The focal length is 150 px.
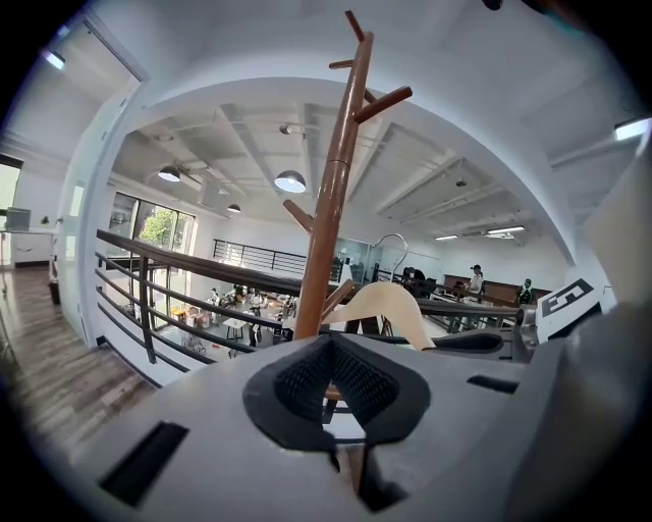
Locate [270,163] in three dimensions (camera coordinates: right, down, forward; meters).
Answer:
(-1.679, -2.848, 3.979)

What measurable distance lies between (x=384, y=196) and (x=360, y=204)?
3.705ft

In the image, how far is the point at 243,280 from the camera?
2.114 feet

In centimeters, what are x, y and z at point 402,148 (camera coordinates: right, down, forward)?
(166.8, -246.5, 276.7)

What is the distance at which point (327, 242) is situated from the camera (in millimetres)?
174

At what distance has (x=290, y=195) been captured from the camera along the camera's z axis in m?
5.63

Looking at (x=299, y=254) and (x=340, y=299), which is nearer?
(x=340, y=299)

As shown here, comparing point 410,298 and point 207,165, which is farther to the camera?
point 207,165

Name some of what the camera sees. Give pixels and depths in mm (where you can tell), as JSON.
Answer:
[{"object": "hanger", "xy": [386, 306]}, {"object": "coat rack", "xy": [327, 205], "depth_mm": 170}]

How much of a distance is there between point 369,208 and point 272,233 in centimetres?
405.3

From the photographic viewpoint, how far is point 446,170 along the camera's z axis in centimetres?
277.8

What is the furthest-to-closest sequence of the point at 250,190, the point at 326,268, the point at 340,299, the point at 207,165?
1. the point at 250,190
2. the point at 207,165
3. the point at 340,299
4. the point at 326,268

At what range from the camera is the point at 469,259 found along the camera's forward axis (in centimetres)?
451.4

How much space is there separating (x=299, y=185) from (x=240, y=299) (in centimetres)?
538.9

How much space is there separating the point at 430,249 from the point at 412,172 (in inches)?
147.90

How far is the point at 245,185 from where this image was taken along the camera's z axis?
504.9 centimetres

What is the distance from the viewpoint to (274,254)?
19.774ft

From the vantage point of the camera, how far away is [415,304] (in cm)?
17.5
